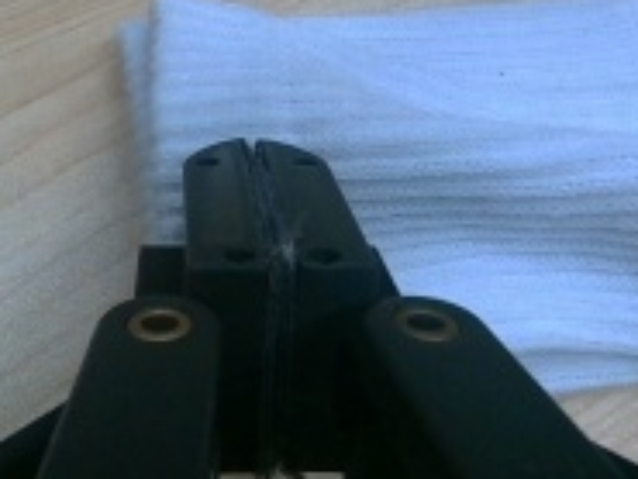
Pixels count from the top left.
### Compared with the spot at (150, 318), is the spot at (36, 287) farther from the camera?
yes

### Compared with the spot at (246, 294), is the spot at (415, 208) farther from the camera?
yes

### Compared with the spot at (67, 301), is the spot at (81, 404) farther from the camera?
no

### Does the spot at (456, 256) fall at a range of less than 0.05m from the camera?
no

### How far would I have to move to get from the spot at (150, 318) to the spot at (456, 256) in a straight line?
Close to 0.053m.

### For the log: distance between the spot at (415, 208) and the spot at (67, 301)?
About 0.054m apart.

